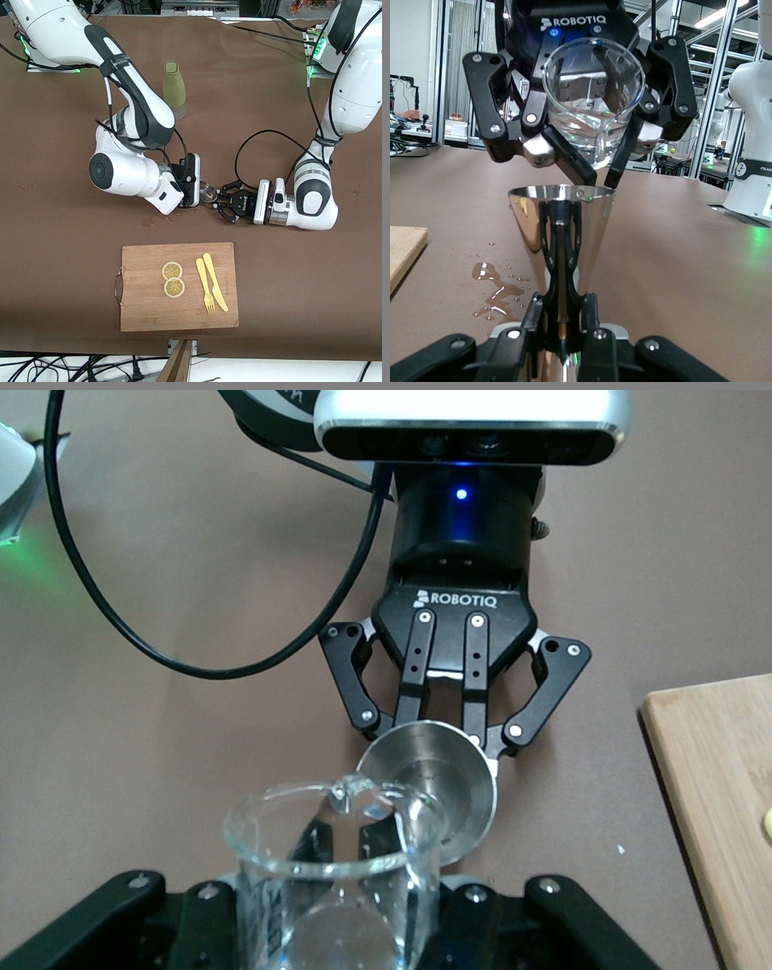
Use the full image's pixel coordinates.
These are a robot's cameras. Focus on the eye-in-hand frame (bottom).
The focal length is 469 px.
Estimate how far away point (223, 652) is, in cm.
39.3
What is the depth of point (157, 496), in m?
0.52
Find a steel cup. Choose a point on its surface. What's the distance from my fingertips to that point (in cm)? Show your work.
Where the fingertips would meet: at (358, 852), depth: about 16.4 cm
Steel cup: at (430, 784), depth: about 18.7 cm
Forward = object depth - fingertip depth = 18.7 - 16.4 = 2.3 cm
Right of the fingertips: about 2.7 cm
Down from the fingertips: about -1.9 cm
Straight-line distance = sqrt(forward^2 + right^2 + down^2) = sqrt(2.3^2 + 2.7^2 + (-1.9)^2) = 4.0 cm
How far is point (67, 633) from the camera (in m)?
0.45
